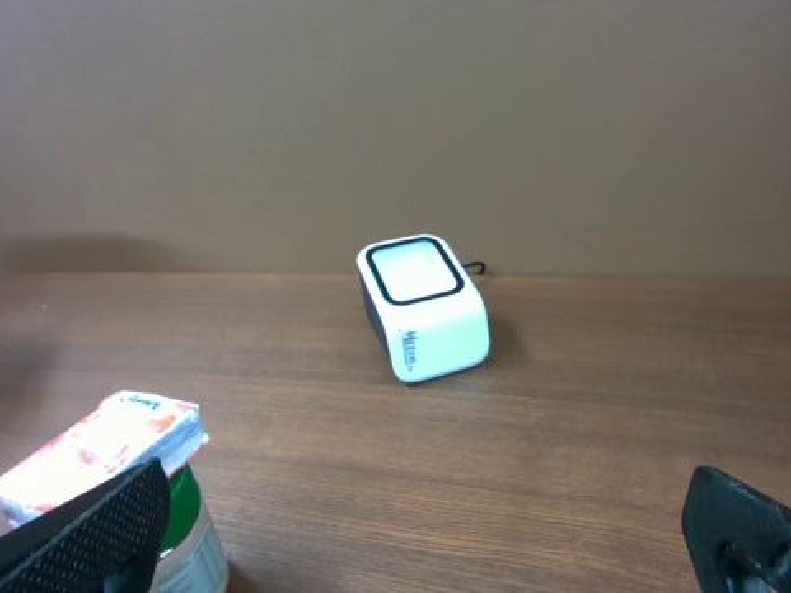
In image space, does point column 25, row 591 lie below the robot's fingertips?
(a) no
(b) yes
(b)
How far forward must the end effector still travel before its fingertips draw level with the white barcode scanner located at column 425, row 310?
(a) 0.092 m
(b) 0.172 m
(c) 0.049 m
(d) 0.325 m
(d)
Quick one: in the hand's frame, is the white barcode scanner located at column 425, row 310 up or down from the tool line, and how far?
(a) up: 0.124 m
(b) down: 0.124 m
(b)
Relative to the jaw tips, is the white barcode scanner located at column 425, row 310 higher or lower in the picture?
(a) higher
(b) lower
(a)
